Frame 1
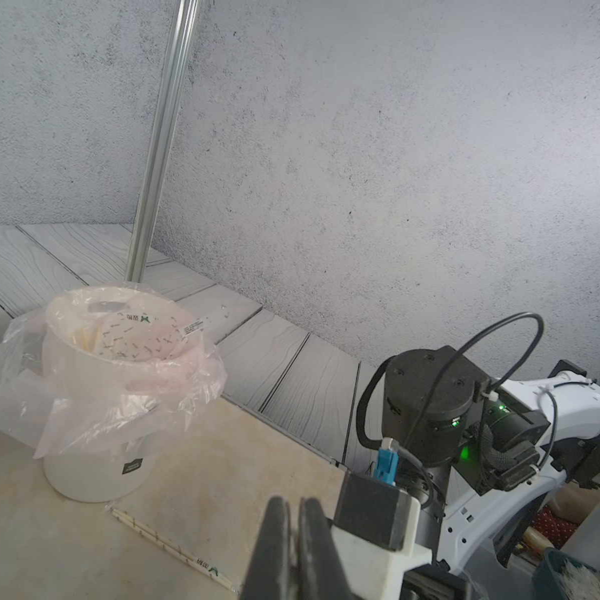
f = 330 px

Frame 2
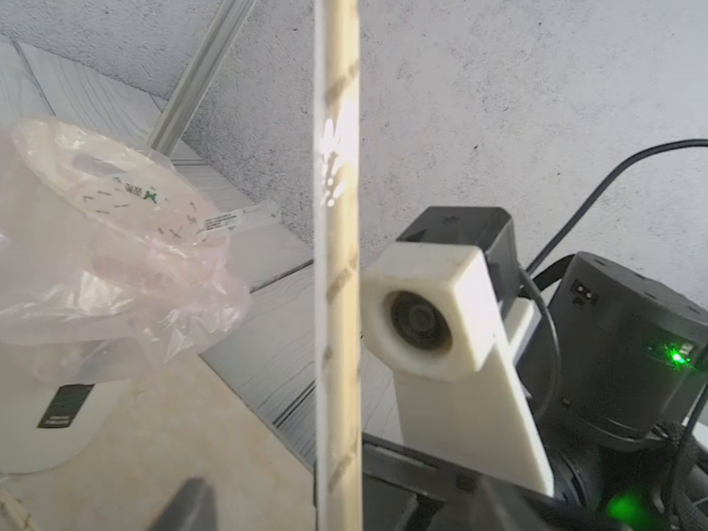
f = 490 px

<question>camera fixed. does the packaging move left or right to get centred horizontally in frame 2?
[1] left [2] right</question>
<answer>[2] right</answer>
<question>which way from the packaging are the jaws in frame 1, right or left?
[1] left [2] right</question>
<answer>[2] right</answer>
